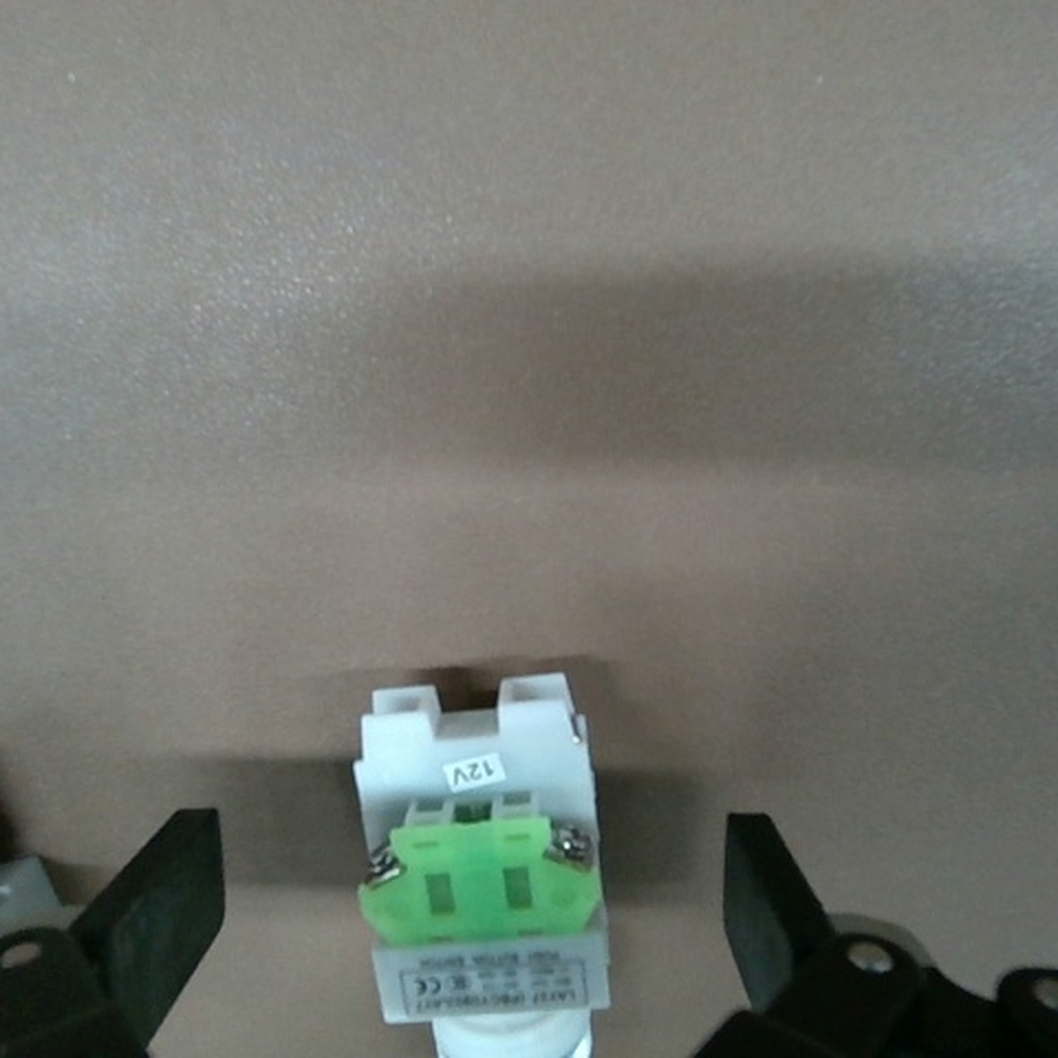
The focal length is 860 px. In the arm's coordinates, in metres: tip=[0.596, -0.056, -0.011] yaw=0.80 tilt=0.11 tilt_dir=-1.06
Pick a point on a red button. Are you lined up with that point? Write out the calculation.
Red button: pixel (477, 884)
Spot straight below the gripper: (473, 861)
Error right in the image ≈ 0.004 m
Error up in the image ≈ 0.015 m (measured parallel to the ground, though from here the point appears below the landing spot)
Image right, in the arm's axes = (cos(yaw), sin(yaw)) = (cos(0.80), sin(0.80)) = (0.697, 0.717)
Image up, in the arm's axes = (-sin(yaw), cos(yaw)) = (-0.717, 0.697)
Move = error right × image right + error up × image up = 0.004 × (0.697, 0.717) + 0.015 × (-0.717, 0.697) = (-0.008, 0.013) m
New position = tip + move = (0.596, -0.056) + (-0.008, 0.013) = (0.588, -0.043) m
Distance to move = √((-0.008)² + 0.013²) = 0.015 m
Lined up (within 0.02 m)? 0.015 < 0.02, so yes
